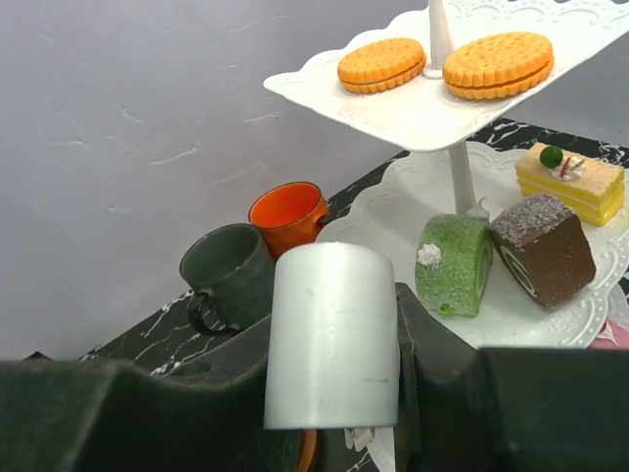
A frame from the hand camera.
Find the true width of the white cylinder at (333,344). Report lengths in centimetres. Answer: 2.7 centimetres
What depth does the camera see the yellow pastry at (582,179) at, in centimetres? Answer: 26.9 centimetres
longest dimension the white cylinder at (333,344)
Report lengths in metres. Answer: 0.039 metres
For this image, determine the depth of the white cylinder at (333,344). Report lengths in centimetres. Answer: 8.7 centimetres
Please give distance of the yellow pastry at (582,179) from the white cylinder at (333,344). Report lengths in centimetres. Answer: 23.8 centimetres
